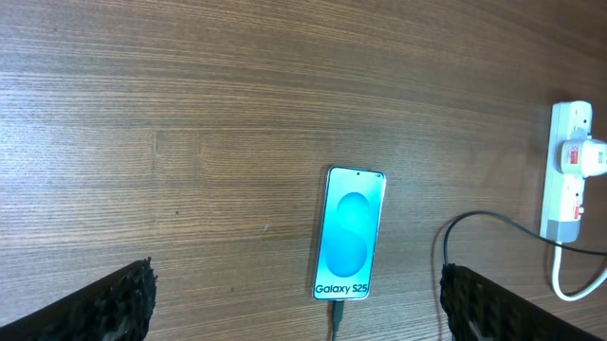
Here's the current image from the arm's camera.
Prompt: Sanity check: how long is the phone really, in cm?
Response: Approx. 14.6 centimetres

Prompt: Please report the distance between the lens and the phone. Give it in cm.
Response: Approx. 33.6 centimetres

